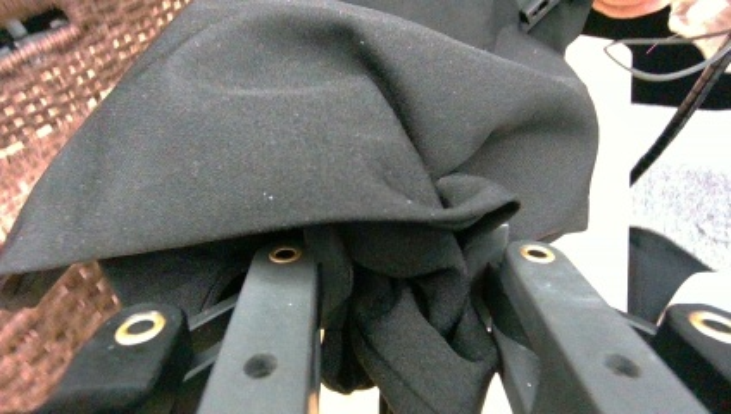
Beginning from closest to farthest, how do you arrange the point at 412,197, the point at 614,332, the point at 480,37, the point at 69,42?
the point at 614,332 < the point at 412,197 < the point at 480,37 < the point at 69,42

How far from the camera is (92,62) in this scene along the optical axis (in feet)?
1.15

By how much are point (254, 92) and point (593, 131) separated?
109 mm

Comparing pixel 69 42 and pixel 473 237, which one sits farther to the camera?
pixel 69 42

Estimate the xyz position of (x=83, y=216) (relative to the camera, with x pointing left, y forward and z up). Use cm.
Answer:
(6.1, 8.0, -0.2)

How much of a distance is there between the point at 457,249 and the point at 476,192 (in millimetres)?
15

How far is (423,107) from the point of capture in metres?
0.09

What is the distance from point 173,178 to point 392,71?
0.05 metres

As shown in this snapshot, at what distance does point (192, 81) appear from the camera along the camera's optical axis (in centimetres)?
8.4

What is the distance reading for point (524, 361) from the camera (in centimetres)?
7.3

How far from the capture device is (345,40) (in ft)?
0.29

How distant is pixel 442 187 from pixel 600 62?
0.43 m

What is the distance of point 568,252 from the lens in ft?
0.85

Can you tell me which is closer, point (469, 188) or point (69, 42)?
point (469, 188)

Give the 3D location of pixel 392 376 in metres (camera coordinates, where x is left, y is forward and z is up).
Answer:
(-0.006, 0.079, -0.036)

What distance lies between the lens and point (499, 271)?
0.09 metres

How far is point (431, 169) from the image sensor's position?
95 millimetres

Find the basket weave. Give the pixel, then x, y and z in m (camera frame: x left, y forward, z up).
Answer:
(52, 95), at (0.282, 0.334, 0.101)
